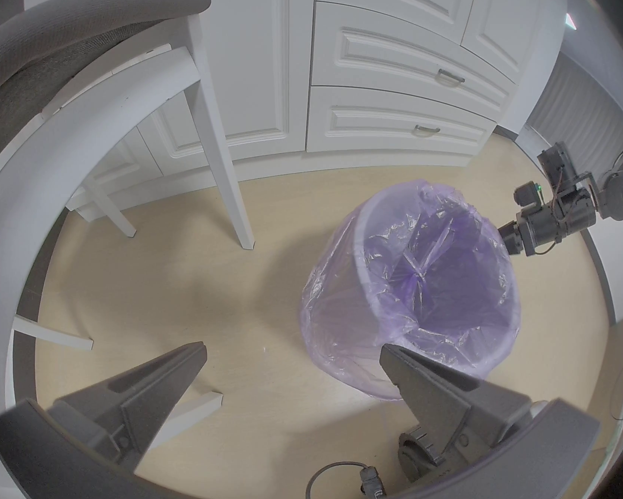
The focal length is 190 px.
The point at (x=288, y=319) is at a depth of 0.37 meters.
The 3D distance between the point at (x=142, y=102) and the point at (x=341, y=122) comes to 0.48 meters.
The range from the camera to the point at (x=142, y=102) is 0.07 meters.
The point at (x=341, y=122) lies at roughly 0.45 meters from the camera.
